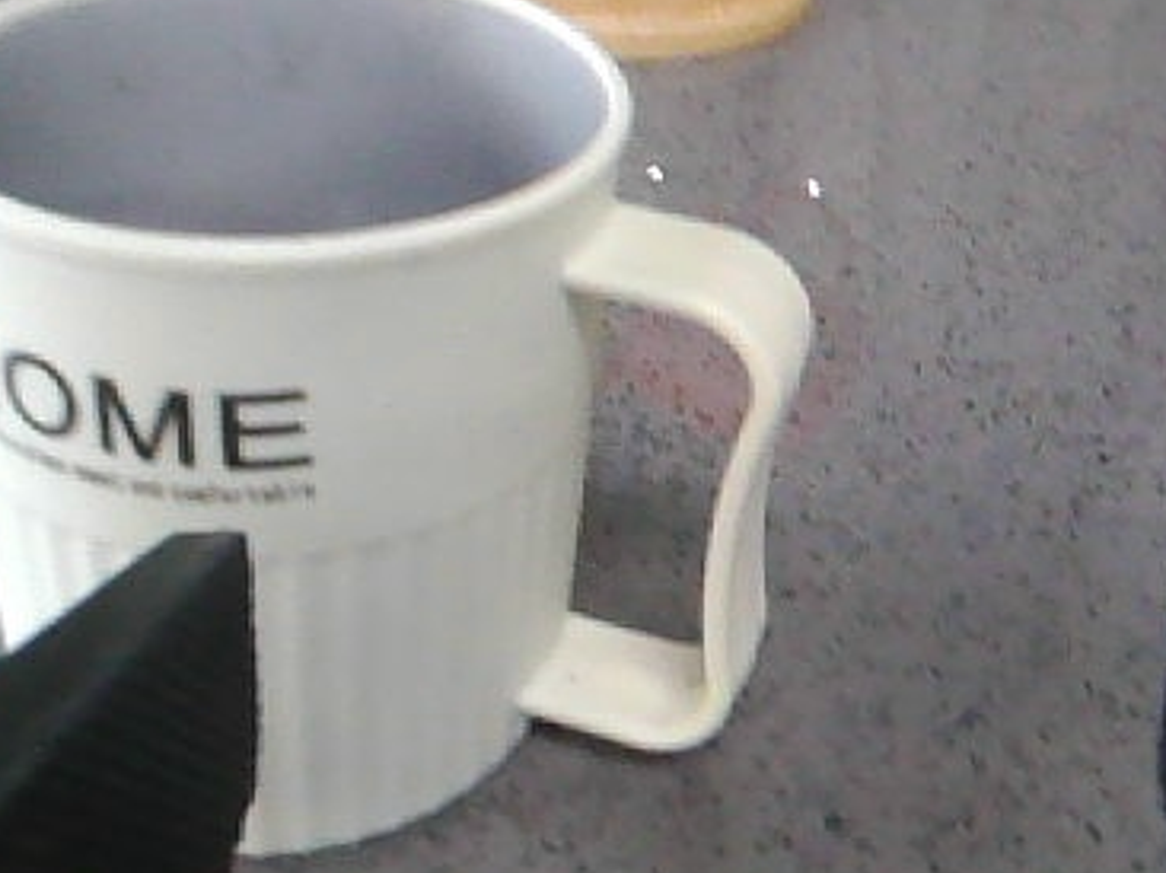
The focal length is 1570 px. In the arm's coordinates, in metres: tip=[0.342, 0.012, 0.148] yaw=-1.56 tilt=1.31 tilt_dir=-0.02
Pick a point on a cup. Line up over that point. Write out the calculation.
Cup: at (259, 406)
Going straight down, the gripper lands: below the image
Gap right in the image ≈ -0.048 m
Gap up in the image ≈ 0.048 m
Image right, in the arm's axes = (cos(yaw), sin(yaw)) = (cos(-1.56), sin(-1.56)) = (0.011, -1.000)
Image up, in the arm's axes = (-sin(yaw), cos(yaw)) = (1.000, 0.011)
Move = gap right × image right + gap up × image up = -0.048 × (0.011, -1.000) + 0.048 × (1.000, 0.011) = (0.047, 0.049) m
Goal = tip + move = (0.342, 0.012) + (0.047, 0.049) = (0.389, 0.061) m
Length of the move = √(0.047² + 0.049²) = 0.068 m
Lined up to begin with (within 0.02 m)? 0.068 ≥ 0.02, so no
